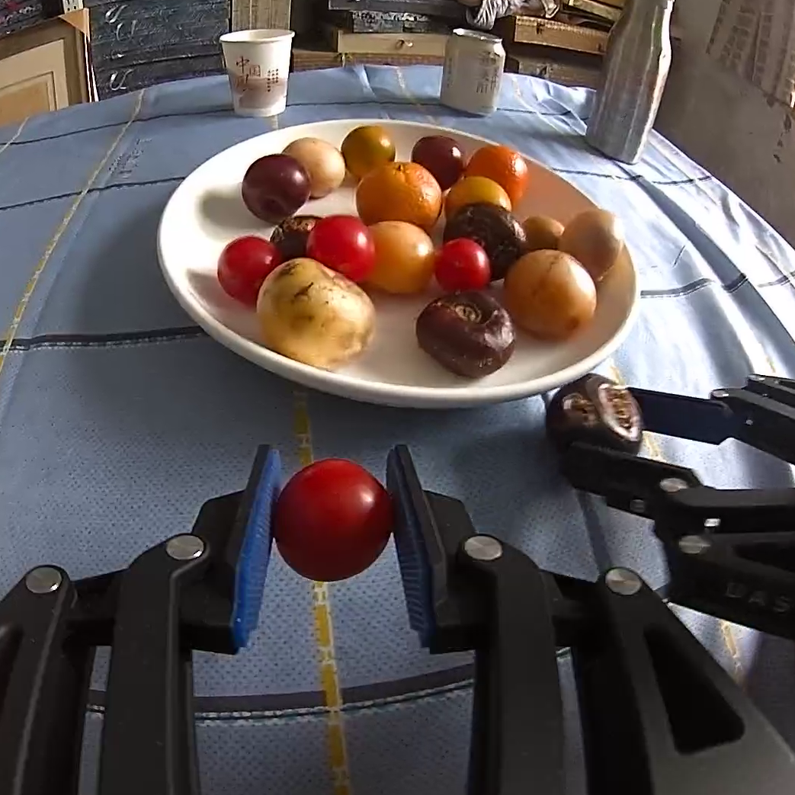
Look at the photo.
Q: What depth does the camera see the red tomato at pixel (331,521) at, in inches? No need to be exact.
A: 4
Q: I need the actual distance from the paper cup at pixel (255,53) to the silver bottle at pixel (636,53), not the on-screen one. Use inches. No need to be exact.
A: 15
